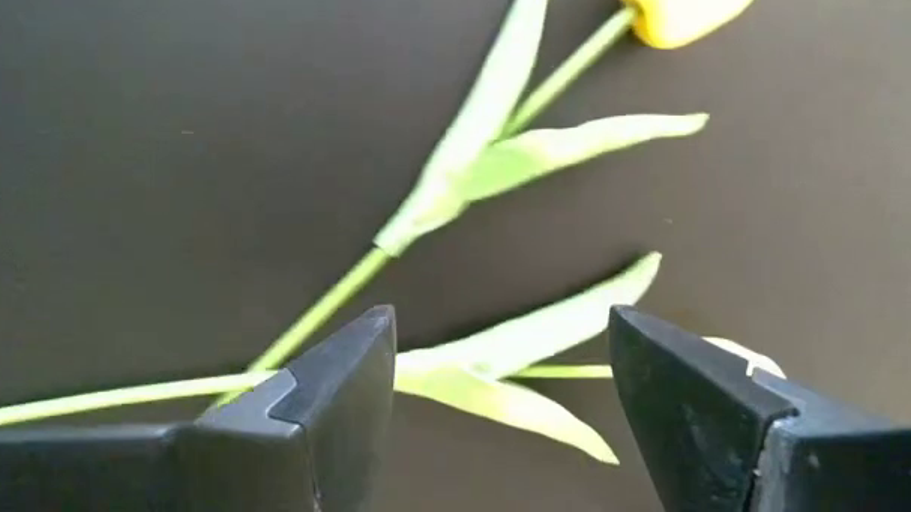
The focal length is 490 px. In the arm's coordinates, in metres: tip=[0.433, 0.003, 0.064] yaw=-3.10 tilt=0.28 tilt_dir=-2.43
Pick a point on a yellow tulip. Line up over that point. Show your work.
Yellow tulip: pixel (686, 2)
Where the gripper would land: (452, 257)
Offset right in the image: about 0.068 m
Offset up in the image: about 0.083 m
Image right, in the arm's axes = (cos(yaw), sin(yaw)) = (cos(-3.10), sin(-3.10)) = (-0.999, -0.042)
Image up, in the arm's axes = (-sin(yaw), cos(yaw)) = (0.042, -0.999)
Move = offset right * image right + offset up * image up = 0.068 * (-0.999, -0.042) + 0.083 * (0.042, -0.999) = (-0.064, -0.086) m
Goal = tip + move = (0.433, 0.003) + (-0.064, -0.086) = (0.369, -0.083) m
Distance to move = sqrt((-0.064)^2 + (-0.086)^2) = 0.107 m
Lined up before the move (within 0.02 m)? 0.107 >= 0.02, so no
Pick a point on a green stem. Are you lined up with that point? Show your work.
Green stem: pixel (212, 385)
Where the gripper would land: (452, 257)
Offset right in the image: about -0.083 m
Offset up in the image: about -0.039 m
Image right, in the arm's axes = (cos(yaw), sin(yaw)) = (cos(-3.10), sin(-3.10)) = (-0.999, -0.042)
Image up, in the arm's axes = (-sin(yaw), cos(yaw)) = (0.042, -0.999)
Move = offset right * image right + offset up * image up = -0.083 * (-0.999, -0.042) + (-0.039) * (0.042, -0.999) = (0.081, 0.042) m
Goal = tip + move = (0.433, 0.003) + (0.081, 0.042) = (0.514, 0.045) m
Distance to move = sqrt(0.081^2 + 0.042^2) = 0.091 m
Lined up (within 0.02 m)? 0.091 >= 0.02, so no
